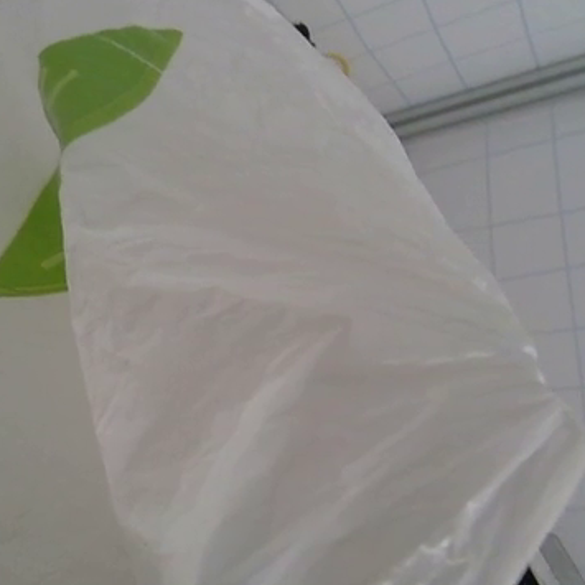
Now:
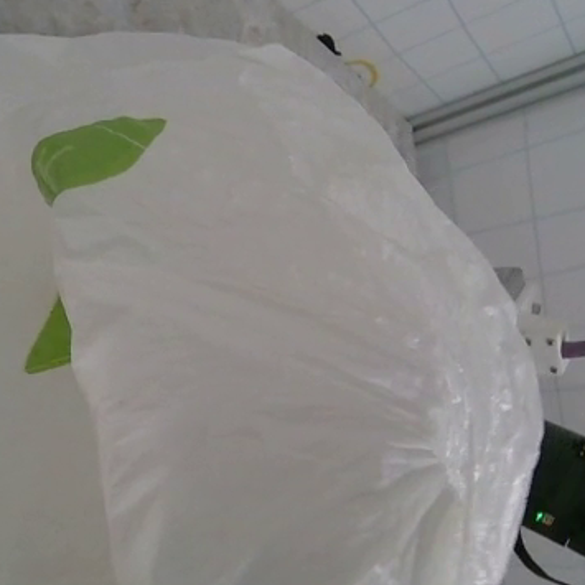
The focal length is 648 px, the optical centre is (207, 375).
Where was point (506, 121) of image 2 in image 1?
[469, 128]
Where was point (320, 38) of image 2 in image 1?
[297, 27]
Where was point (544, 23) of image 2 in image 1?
[512, 34]
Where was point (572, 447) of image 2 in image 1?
moved
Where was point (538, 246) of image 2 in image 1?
[492, 252]
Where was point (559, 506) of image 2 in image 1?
moved
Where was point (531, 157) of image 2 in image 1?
[491, 165]
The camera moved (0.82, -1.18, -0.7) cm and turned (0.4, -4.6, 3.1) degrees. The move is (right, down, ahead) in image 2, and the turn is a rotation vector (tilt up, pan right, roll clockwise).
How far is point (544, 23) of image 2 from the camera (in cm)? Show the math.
Same point in image 1: (512, 34)
Lens distortion: small
With the camera's turn undone = (512, 34) rotated by (-0.4, 4.6, -3.1) degrees = (557, 8)
Disparity in y = 8 − 23 = -15 px
Pixels from centre = 8 − 375 = -367 px
Depth = (focal length × move down − pixels from centre × move ahead) / disparity = (648 × (-1.18) − (-367) × (-0.7)) / (-15) = (-764.64 − 256.9) / (-15) = -1021.54 / (-15) = 68.1 cm
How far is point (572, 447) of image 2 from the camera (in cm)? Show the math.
Same point in image 1: it moved, so can't triangulate
Depth by eye ≈ 31.6 cm
